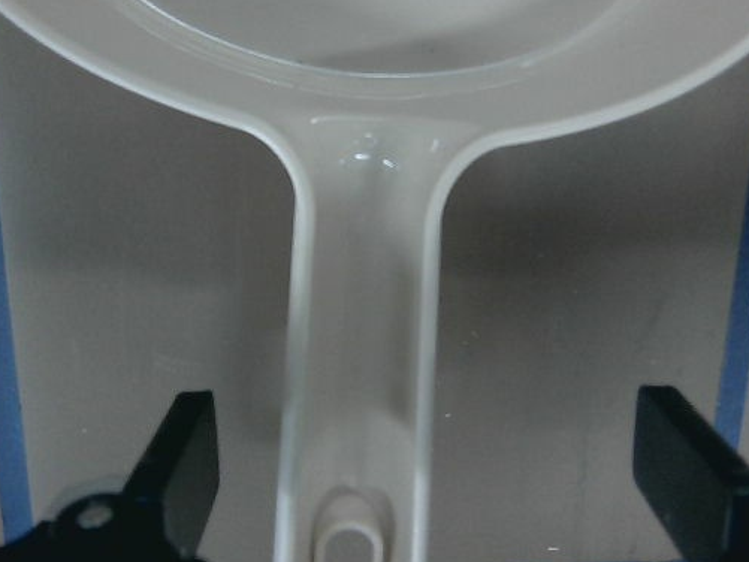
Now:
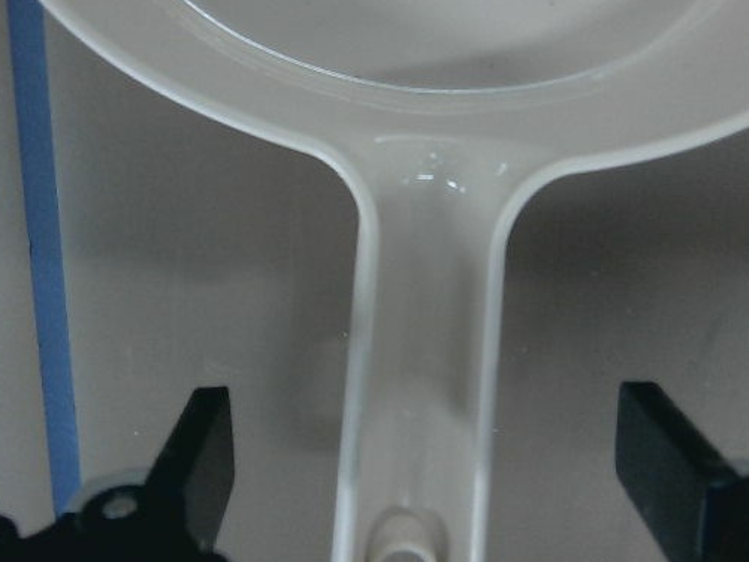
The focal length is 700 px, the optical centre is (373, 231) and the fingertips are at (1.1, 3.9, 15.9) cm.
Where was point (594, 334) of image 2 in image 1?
[541, 318]
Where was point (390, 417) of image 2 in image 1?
[332, 401]
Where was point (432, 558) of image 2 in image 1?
[378, 536]
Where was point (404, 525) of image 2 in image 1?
[349, 505]
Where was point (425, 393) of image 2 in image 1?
[366, 376]
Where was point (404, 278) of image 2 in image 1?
[340, 259]
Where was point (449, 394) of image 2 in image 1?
[390, 375]
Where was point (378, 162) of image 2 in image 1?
[315, 141]
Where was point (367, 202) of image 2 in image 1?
[302, 180]
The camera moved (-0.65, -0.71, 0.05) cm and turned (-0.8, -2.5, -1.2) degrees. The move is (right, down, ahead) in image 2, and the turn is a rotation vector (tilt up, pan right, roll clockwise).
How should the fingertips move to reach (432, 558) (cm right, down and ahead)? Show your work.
In image 1: (378, 536)
Lens distortion: small
With the camera's turn undone = (378, 536) rotated by (0.8, 2.5, 1.2) degrees = (402, 525)
Parallax in y = 525 − 558 = -33 px
Pixels from centre = 525 − 231 = 294 px
Depth = (focal length × move down − pixels from centre × move ahead) ÷ parallax = (700 × (-0.71) − 294 × 0.05) ÷ (-33) = (-497 − 14.7) ÷ (-33) = -511.7 ÷ (-33) = 15.5 cm
Right of the camera = (x − centre x) × depth ÷ focal length = (432 − 373) × 15.5 ÷ 700 = 1.3 cm
Down from the camera = (y − centre y) × depth ÷ focal length = (558 − 231) × 15.5 ÷ 700 = 7.2 cm
Offset = (right, down, depth) − fingertips = (1.3, 7.2, 15.5) − (1.1, 3.9, 15.9) = (0.2, 3.3, -0.4) cm
Between the fingers? no
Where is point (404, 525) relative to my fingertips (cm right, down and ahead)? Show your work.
In image 1: (349, 505)
Lens distortion: small
With the camera's turn undone = (349, 505) rotated by (0.8, 2.5, 1.2) degrees = (374, 493)
Parallax in y = 493 − 525 = -32 px
Pixels from centre = 493 − 231 = 262 px
Depth = (focal length × move down − pixels from centre × move ahead) ÷ parallax = (700 × (-0.71) − 262 × 0.05) ÷ (-32) = (-497 − 13.1) ÷ (-32) = -510.1 ÷ (-32) = 15.9 cm
Right of the camera = (x − centre x) × depth ÷ focal length = (404 − 373) × 15.9 ÷ 700 = 0.7 cm
Down from the camera = (y − centre y) × depth ÷ focal length = (525 − 231) × 15.9 ÷ 700 = 6.7 cm
Offset = (right, down, depth) − fingertips = (0.7, 6.7, 15.9) − (1.1, 3.9, 15.9) = (-0.4, 2.8, 0.0) cm
Between the fingers? no
